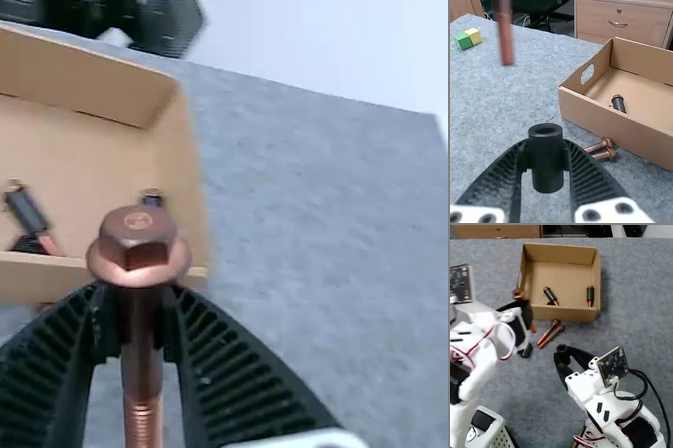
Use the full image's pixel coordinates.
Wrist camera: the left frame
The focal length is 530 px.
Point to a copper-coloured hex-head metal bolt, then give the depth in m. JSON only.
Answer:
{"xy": [137, 254], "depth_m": 0.114}

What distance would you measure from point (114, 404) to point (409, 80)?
1.831ft

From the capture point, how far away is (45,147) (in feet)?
1.421

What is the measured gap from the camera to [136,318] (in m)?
0.122

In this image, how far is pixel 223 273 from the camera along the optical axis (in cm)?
45.4

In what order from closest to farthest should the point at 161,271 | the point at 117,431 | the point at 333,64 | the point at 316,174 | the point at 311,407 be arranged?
1. the point at 311,407
2. the point at 161,271
3. the point at 117,431
4. the point at 316,174
5. the point at 333,64

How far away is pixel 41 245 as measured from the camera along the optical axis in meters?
0.367

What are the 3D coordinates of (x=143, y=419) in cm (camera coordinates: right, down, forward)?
(-2.1, 5.2, 14.3)

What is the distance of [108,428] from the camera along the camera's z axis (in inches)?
13.13

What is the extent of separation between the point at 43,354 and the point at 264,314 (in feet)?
1.174

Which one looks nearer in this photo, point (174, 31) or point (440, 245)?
point (440, 245)

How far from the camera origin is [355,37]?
0.756m

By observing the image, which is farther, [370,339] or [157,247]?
[370,339]

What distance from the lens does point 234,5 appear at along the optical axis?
0.930 meters

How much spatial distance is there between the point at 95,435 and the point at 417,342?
31.2 centimetres

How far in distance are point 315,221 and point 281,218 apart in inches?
1.58

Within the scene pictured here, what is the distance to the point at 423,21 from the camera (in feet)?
2.245

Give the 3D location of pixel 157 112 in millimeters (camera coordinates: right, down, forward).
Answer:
(-59, -99, 471)
